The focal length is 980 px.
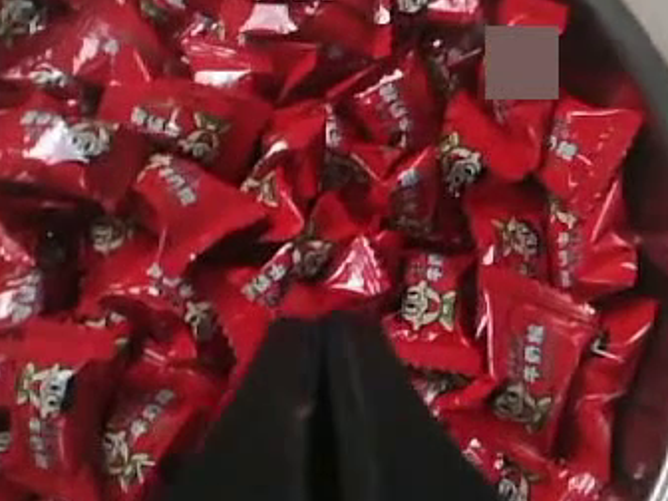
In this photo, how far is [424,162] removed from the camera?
241 mm

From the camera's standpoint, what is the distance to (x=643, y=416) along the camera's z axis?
24.1 centimetres

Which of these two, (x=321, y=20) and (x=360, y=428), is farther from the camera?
(x=321, y=20)

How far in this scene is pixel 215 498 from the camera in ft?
0.263

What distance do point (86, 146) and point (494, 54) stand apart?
10.6 cm

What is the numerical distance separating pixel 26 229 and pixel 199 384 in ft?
0.197

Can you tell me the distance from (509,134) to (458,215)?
2.5 cm

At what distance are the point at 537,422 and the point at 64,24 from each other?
16.3 cm

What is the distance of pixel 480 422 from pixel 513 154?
6.8 cm

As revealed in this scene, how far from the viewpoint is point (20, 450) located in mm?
247

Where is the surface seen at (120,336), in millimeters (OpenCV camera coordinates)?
(-54, 21, 253)

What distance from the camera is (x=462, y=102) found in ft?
0.859

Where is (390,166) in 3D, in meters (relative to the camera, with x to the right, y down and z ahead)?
(0.014, -0.021, 0.248)

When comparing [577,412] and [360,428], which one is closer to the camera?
[360,428]

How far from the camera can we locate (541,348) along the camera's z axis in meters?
0.242

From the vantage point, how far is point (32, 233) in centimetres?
25.6

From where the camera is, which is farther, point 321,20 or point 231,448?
point 321,20

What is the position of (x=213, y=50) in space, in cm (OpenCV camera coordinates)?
(-3.3, -5.5, 26.6)

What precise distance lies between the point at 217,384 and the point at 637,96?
12.7cm

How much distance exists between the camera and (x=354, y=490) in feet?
0.271

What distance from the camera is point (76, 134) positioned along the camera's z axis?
24.4 centimetres
